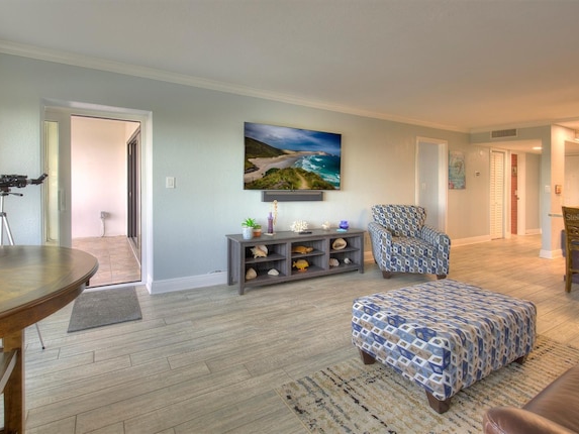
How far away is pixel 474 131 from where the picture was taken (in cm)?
625

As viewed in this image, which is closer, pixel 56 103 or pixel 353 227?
pixel 56 103

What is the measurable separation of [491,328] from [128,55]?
139 inches

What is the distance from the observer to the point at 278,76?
338 centimetres

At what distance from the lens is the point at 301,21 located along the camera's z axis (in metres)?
2.32

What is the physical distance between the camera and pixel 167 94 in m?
3.29

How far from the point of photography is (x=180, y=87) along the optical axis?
3.36 m

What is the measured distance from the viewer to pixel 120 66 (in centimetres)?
302

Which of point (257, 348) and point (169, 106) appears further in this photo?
point (169, 106)

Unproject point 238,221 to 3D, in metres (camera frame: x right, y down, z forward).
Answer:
(-0.63, 0.06, 3.83)

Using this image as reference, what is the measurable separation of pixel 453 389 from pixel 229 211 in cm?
283

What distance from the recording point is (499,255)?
5.39 m

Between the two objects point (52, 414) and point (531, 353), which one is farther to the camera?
point (531, 353)

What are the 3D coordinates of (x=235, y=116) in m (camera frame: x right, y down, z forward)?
(-0.65, -1.21, 3.71)

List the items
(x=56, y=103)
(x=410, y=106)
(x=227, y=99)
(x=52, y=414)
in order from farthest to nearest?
(x=410, y=106) → (x=227, y=99) → (x=56, y=103) → (x=52, y=414)

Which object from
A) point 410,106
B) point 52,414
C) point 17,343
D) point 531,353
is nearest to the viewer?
point 17,343

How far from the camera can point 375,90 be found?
12.7ft

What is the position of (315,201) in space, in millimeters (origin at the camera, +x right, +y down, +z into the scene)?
(365, -222, 4414)

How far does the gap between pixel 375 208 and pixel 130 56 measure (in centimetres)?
351

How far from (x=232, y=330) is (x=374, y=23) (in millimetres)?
2597

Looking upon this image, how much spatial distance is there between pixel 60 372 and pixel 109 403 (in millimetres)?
525

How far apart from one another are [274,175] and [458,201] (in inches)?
162

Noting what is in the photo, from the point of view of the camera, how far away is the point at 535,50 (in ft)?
9.17
